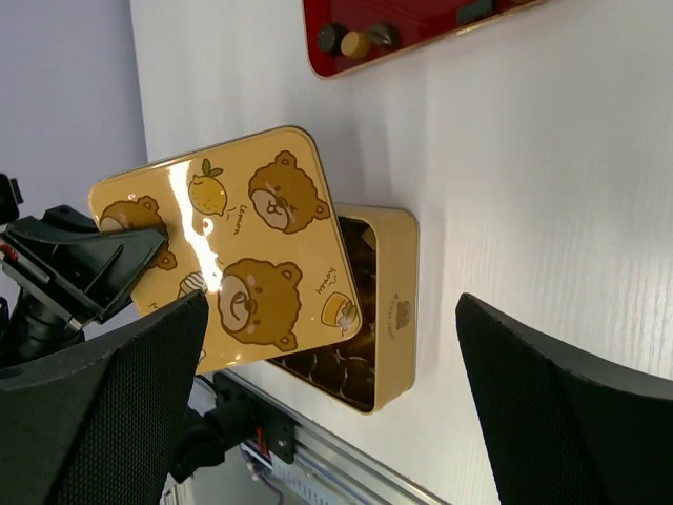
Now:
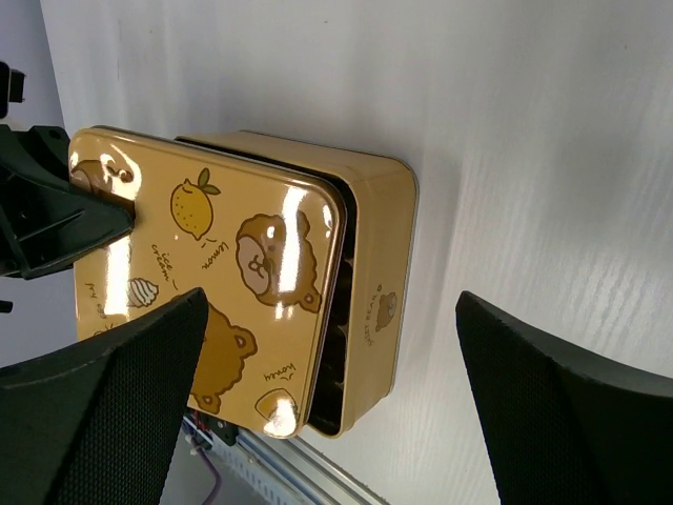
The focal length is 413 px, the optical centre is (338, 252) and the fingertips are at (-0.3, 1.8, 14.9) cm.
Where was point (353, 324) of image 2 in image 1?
[379, 320]
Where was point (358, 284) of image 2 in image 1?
[380, 289]
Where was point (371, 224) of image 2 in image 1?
[387, 248]
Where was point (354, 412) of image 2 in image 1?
[385, 396]
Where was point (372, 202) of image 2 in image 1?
[386, 234]
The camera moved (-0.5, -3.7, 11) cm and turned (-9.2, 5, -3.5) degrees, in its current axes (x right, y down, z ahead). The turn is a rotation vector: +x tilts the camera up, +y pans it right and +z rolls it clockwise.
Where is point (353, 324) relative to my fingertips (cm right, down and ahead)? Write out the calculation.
Same point in image 1: (379, 320)
Lens distortion: small
With the camera's turn undone = (379, 320) rotated by (9.2, -5, 3.5) degrees = (340, 254)
Disparity in y = 254 - 324 = -70 px
Pixels from centre = 254 - 252 = 2 px
Depth = (focal length · move down - pixels from centre · move ahead) / disparity = (413 · (-3.7) - 2 · 11) / (-70) = (-1528.1 - 22) / (-70) = -1550.1 / (-70) = 22.1 cm
Right of the camera = (x - centre x) · depth / focal length = (353 - 338) · 22.1 / 413 = 0.8 cm
Down from the camera = (y - centre y) · depth / focal length = (324 - 252) · 22.1 / 413 = 3.9 cm
From the fingertips = (right, down, depth) - fingertips = (0.8, 3.9, 22.1) - (-0.3, 1.8, 14.9) = (1.1, 2.1, 7.2) cm
Would closing now pinch that exact spot? no
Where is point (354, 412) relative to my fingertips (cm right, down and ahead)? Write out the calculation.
Same point in image 1: (385, 396)
Lens distortion: small
With the camera's turn undone = (385, 396) rotated by (9.2, -5, 3.5) degrees = (341, 326)
Disparity in y = 326 - 412 = -86 px
Pixels from centre = 326 - 252 = 74 px
Depth = (focal length · move down - pixels from centre · move ahead) / disparity = (413 · (-3.7) - 74 · 11) / (-86) = (-1528.1 - 814) / (-86) = -2342.1 / (-86) = 27.2 cm
Right of the camera = (x - centre x) · depth / focal length = (354 - 338) · 27.2 / 413 = 1.1 cm
Down from the camera = (y - centre y) · depth / focal length = (412 - 252) · 27.2 / 413 = 10.5 cm
From the fingertips = (right, down, depth) - fingertips = (1.1, 10.5, 27.2) - (-0.3, 1.8, 14.9) = (1.4, 8.7, 12.3) cm
Would closing now pinch that exact spot? no
